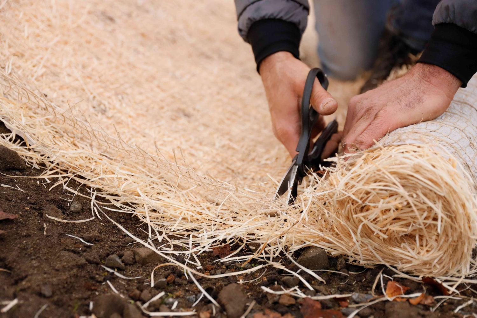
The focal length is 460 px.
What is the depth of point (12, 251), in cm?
44.5
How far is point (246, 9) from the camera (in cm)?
71.6
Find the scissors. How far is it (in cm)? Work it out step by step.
Pixel: (304, 141)
Edge pixels: (292, 203), (323, 72)
Span in pixels = √((323 - 292)² + (203 - 72)²) = 135 px
Actual span ≈ 17.2 cm
Depth = focal length × actual span / span in pixels = 460 × 17.2 / 135 = 58.6 cm
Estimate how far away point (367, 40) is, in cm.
96.2
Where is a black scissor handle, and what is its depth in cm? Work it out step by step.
Pixel: (308, 113)
Edge pixels: (300, 171), (317, 67)
Span in pixels = √((317 - 300)² + (171 - 67)²) = 105 px
Actual span ≈ 13.6 cm
Depth = focal length × actual span / span in pixels = 460 × 13.6 / 105 = 59.6 cm
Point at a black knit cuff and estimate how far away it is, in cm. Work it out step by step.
Pixel: (273, 38)
Edge pixels: (248, 41), (301, 35)
Span in pixels = √((301 - 248)² + (41 - 35)²) = 53 px
Actual span ≈ 8.1 cm
Depth = focal length × actual span / span in pixels = 460 × 8.1 / 53 = 70.3 cm
